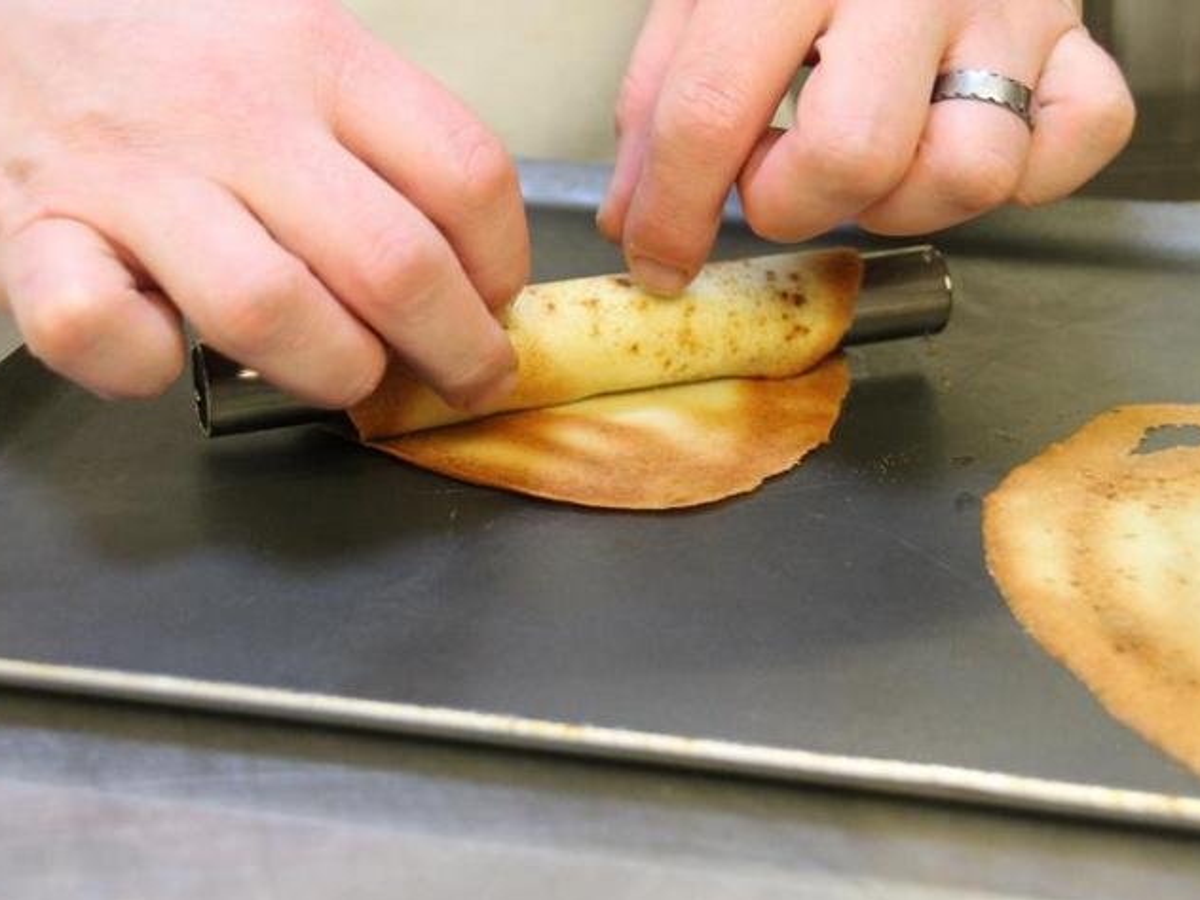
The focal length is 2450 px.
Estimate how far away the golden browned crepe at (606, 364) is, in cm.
49.6
